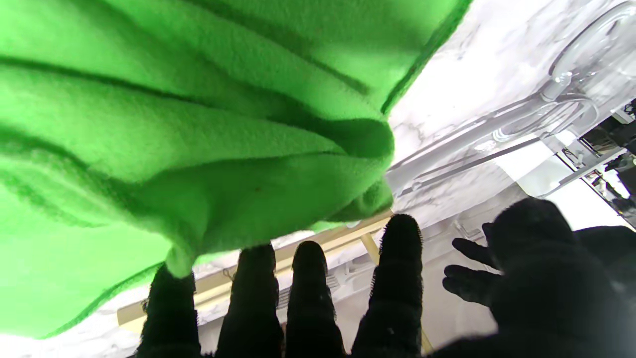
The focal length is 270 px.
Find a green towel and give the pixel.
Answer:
(198, 125)

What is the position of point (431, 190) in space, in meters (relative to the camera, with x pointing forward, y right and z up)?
(0.400, 0.179, -0.012)

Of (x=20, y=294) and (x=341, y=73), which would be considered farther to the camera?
(x=20, y=294)

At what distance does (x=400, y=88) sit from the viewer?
148 mm

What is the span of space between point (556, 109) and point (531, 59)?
0.204 meters

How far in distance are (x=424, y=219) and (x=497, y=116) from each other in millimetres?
355

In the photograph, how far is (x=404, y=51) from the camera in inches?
5.10

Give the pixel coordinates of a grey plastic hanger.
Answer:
(497, 134)

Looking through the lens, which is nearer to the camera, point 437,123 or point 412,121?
point 412,121

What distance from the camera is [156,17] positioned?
0.245ft

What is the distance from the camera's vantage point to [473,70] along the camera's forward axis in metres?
0.175

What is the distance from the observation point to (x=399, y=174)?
26.8 cm

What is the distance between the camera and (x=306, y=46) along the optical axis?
0.100 meters

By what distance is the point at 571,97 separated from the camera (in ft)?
1.058

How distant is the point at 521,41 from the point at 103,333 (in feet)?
1.468

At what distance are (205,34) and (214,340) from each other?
546 millimetres

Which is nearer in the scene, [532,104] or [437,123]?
[437,123]

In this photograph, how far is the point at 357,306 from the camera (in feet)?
1.956

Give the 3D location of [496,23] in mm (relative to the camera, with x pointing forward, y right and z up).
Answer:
(145, 101, 86)
